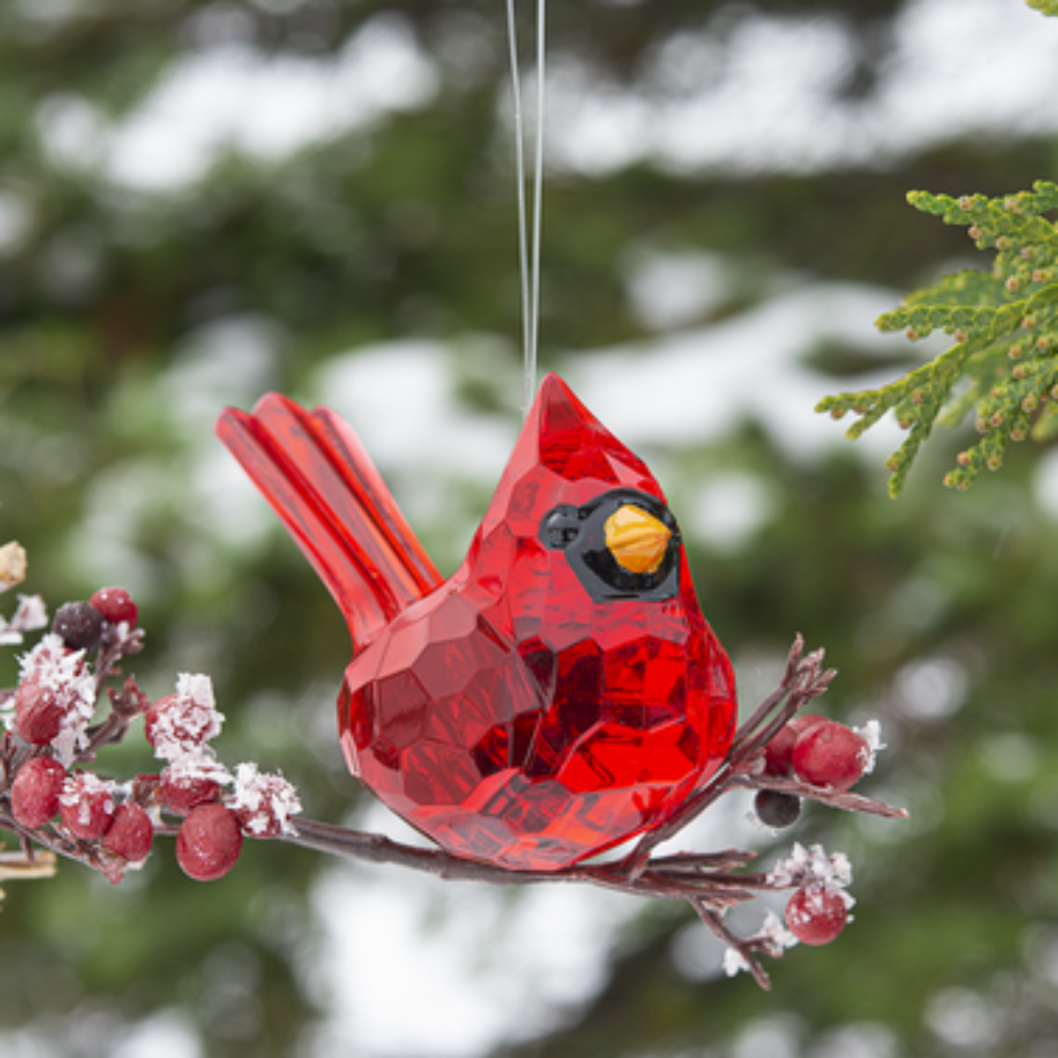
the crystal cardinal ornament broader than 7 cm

Yes

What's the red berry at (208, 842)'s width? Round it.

1 cm

